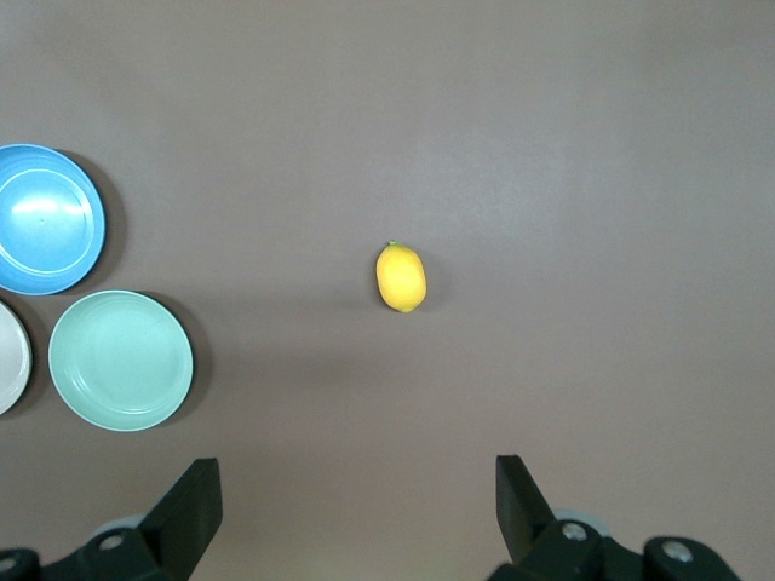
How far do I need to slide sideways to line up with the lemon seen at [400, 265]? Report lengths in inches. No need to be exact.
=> 1 to the right
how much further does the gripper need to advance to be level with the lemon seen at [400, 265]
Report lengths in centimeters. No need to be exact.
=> 43
